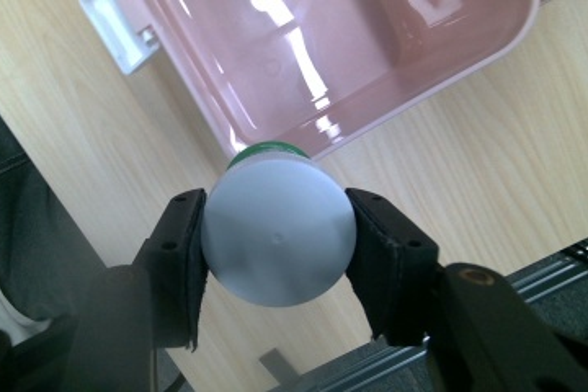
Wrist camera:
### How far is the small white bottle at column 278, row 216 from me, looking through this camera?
0.088 m

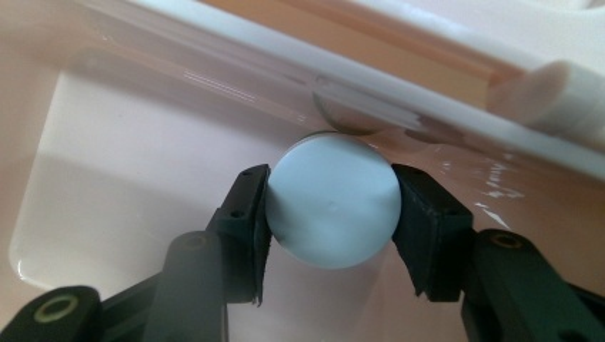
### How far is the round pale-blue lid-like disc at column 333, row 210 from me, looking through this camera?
0.089 m

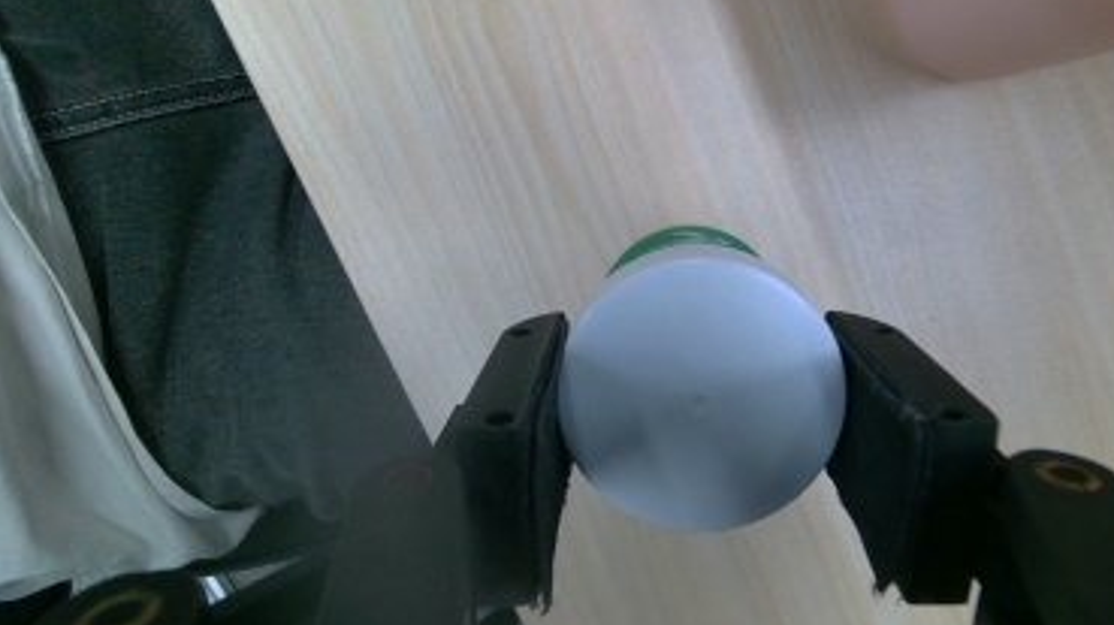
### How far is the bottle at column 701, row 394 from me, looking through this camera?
0.088 m

